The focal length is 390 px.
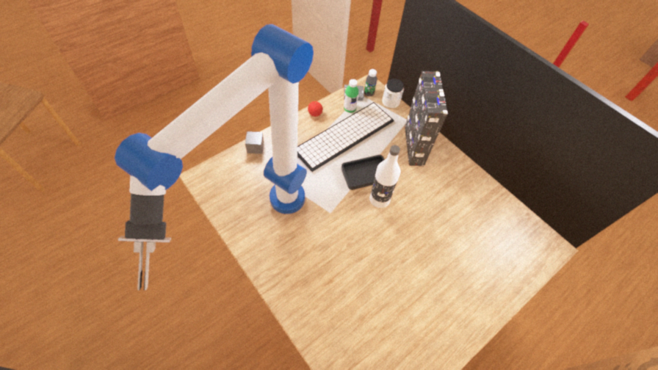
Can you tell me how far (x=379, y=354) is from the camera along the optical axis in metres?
1.14

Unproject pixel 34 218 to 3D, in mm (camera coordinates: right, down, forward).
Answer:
(-1772, 201, 2316)

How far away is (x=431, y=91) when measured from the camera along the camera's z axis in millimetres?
1315

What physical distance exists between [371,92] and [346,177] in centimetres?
46.6

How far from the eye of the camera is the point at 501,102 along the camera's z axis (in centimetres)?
146.9

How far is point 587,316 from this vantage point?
84.42 inches

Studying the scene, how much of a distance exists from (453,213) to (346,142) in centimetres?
49.0

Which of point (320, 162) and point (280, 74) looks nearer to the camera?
point (280, 74)

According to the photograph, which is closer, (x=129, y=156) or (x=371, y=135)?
(x=129, y=156)

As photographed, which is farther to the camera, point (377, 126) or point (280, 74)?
point (377, 126)

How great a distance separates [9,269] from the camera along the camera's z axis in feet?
7.03

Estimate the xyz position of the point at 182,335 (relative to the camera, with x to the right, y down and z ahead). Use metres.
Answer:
(-0.759, 0.782, 1.998)

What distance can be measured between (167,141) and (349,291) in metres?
0.72

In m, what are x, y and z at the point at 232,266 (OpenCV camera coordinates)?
(-0.553, 0.469, 2.208)

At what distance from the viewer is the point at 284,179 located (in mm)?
1216

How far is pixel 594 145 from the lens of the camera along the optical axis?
4.148ft

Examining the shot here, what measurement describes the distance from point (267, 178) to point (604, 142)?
1.09m

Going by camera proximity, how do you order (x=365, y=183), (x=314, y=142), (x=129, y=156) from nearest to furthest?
(x=129, y=156) → (x=365, y=183) → (x=314, y=142)

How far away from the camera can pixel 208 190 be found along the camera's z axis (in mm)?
1414

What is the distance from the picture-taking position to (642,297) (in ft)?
7.27

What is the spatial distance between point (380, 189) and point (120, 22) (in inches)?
80.28

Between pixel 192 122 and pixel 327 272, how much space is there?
0.66m

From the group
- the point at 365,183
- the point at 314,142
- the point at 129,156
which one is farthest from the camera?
the point at 314,142
